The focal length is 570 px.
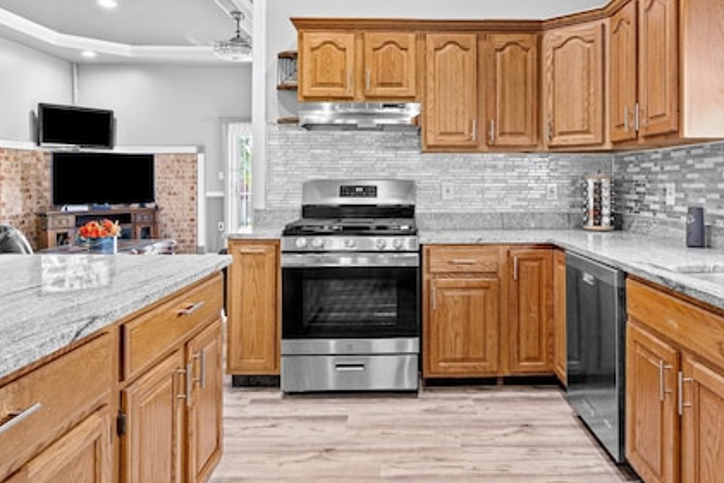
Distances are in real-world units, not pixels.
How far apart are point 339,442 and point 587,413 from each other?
117cm

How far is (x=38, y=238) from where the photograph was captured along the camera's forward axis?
25.1 ft

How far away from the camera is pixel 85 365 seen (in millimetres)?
1299

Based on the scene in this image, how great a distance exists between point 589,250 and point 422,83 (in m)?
1.54

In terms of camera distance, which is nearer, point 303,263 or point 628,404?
point 628,404

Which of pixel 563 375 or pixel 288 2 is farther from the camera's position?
pixel 288 2

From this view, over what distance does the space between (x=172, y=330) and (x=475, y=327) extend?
77.4 inches

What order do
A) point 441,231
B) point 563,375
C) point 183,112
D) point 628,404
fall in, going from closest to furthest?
point 628,404, point 563,375, point 441,231, point 183,112

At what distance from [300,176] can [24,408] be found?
9.59 ft

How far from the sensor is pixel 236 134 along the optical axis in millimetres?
8138

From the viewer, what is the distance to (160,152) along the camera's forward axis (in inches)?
321

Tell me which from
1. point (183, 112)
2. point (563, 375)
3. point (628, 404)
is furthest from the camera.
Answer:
point (183, 112)

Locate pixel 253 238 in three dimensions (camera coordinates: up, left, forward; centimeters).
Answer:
(3, 61, 338)

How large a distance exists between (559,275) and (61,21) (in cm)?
635

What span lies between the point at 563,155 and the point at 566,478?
7.29ft

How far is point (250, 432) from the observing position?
291 centimetres

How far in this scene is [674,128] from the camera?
2317 millimetres

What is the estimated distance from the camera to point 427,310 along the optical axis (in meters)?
3.32

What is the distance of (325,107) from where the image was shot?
3532 millimetres

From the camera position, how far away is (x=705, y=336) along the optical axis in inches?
62.2

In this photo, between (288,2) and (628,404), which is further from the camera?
(288,2)

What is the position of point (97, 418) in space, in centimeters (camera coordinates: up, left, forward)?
(-39, 58, 136)

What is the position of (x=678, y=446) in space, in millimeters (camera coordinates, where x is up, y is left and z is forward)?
(-656, -1017, 1791)
